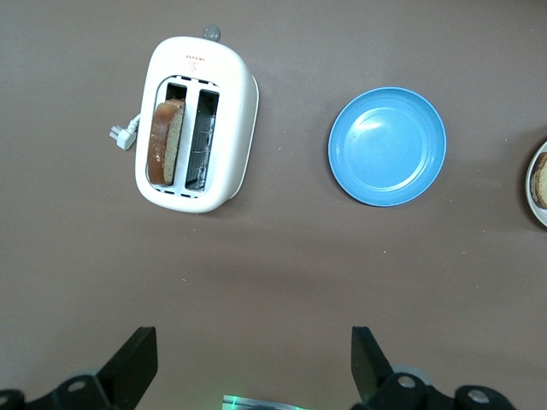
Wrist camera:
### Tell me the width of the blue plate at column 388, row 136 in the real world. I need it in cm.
approximately 19.7 cm

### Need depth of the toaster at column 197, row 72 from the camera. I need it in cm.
approximately 40.5 cm

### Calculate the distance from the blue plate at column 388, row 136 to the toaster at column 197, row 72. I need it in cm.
approximately 33.2 cm

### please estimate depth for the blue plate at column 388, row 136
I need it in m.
approximately 0.564 m

